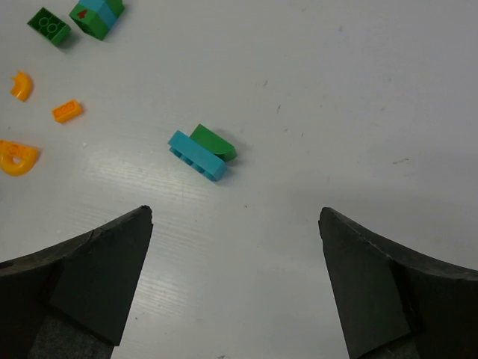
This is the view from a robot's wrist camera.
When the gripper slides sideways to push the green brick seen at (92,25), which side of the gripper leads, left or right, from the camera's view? Left.
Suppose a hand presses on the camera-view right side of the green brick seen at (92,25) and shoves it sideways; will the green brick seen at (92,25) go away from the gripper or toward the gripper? Away from the gripper.
